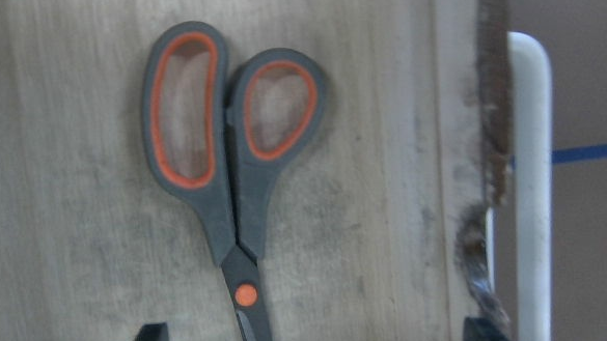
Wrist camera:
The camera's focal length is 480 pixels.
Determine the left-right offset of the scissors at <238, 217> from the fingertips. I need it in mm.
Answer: 30mm to the left or so.
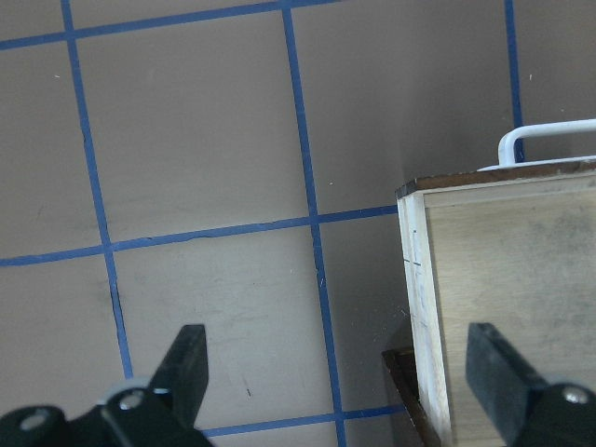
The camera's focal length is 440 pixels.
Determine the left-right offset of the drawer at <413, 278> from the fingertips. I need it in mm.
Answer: 74mm to the right or so.
